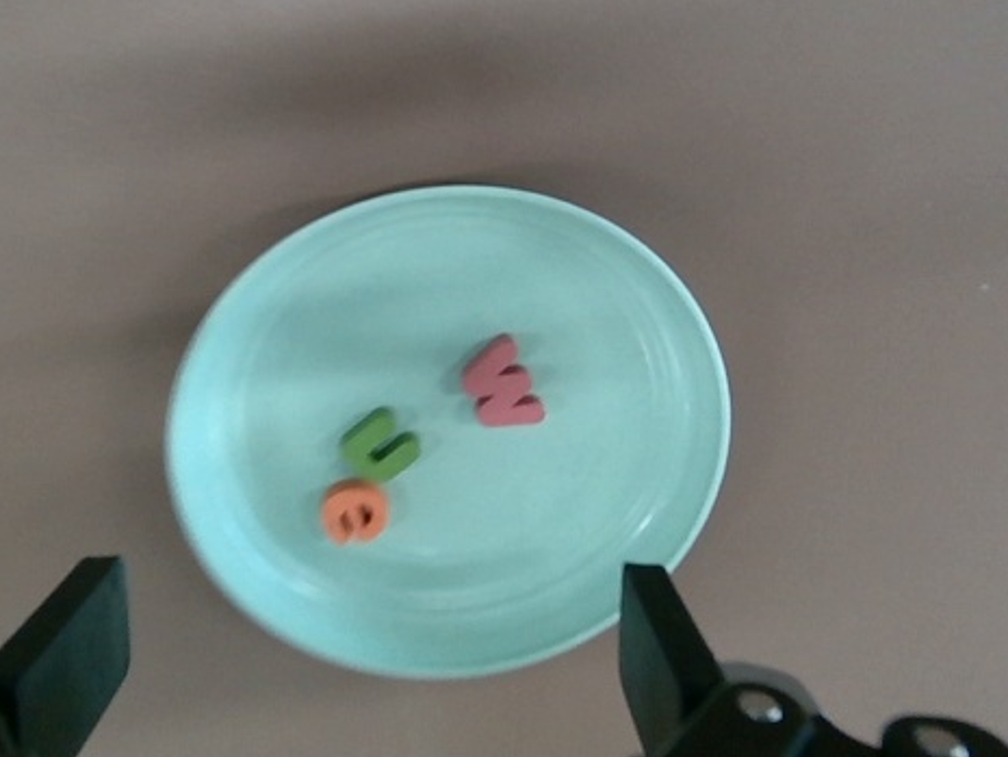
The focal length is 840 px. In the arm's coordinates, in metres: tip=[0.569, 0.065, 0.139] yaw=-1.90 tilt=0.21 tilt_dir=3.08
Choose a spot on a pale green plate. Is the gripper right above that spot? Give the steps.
Pale green plate: pixel (605, 510)
Going straight down, the gripper lands at: (378, 319)
Offset right in the image ≈ 0.085 m
Offset up in the image ≈ -0.081 m
Image right, in the arm's axes = (cos(yaw), sin(yaw)) = (cos(-1.90), sin(-1.90)) = (-0.323, -0.946)
Image up, in the arm's axes = (-sin(yaw), cos(yaw)) = (0.946, -0.323)
Move = offset right × image right + offset up × image up = 0.085 × (-0.323, -0.946) + (-0.081) × (0.946, -0.323) = (-0.104, -0.054) m
Target = tip + move = (0.569, 0.065) + (-0.104, -0.054) = (0.465, 0.011) m
Distance to move = √((-0.104)² + (-0.054)²) = 0.117 m
Lined up (within 0.02 m)? 0.117 ≥ 0.02, so no
